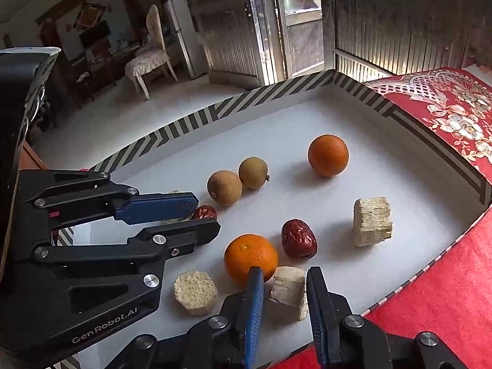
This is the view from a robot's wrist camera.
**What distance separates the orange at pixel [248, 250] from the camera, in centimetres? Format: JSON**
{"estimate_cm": 13.9}

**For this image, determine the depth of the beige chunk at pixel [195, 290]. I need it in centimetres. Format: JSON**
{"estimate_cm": 13.9}

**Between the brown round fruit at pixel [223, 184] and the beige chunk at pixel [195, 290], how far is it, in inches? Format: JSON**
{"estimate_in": 3.1}

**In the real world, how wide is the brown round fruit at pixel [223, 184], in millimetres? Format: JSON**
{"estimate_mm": 27}

